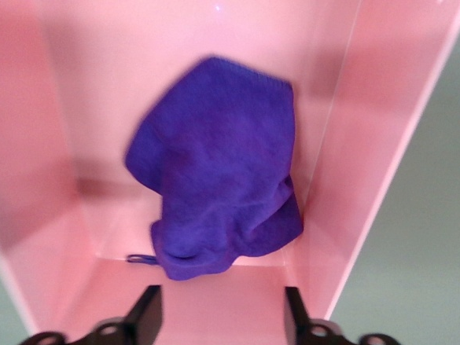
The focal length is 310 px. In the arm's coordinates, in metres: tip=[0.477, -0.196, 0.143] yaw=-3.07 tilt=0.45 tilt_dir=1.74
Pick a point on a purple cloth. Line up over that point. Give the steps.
Purple cloth: at (211, 148)
Where the gripper would land: (224, 194)
Error right in the image ≈ -0.008 m
Error up in the image ≈ 0.039 m
Image right, in the arm's axes = (cos(yaw), sin(yaw)) = (cos(-3.07), sin(-3.07)) = (-0.997, -0.072)
Image up, in the arm's axes = (-sin(yaw), cos(yaw)) = (0.072, -0.997)
Move = error right × image right + error up × image up = -0.008 × (-0.997, -0.072) + 0.039 × (0.072, -0.997) = (0.011, -0.038) m
Target = tip + move = (0.477, -0.196) + (0.011, -0.038) = (0.488, -0.234) m
Length of the move = √(0.011² + (-0.038)²) = 0.040 m
Lined up before the move (within 0.02 m)? 0.040 ≥ 0.02, so no
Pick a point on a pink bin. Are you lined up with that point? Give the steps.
Pink bin: at (82, 67)
Where the gripper would land: (224, 194)
Error right in the image ≈ -0.101 m
Error up in the image ≈ 0.096 m
Image right, in the arm's axes = (cos(yaw), sin(yaw)) = (cos(-3.07), sin(-3.07)) = (-0.997, -0.072)
Image up, in the arm's axes = (-sin(yaw), cos(yaw)) = (0.072, -0.997)
Move = error right × image right + error up × image up = -0.101 × (-0.997, -0.072) + 0.096 × (0.072, -0.997) = (0.108, -0.088) m
Target = tip + move = (0.477, -0.196) + (0.108, -0.088) = (0.585, -0.284) m
Length of the move = √(0.108² + (-0.088)²) = 0.139 m
Lined up (within 0.02 m)? 0.139 ≥ 0.02, so no
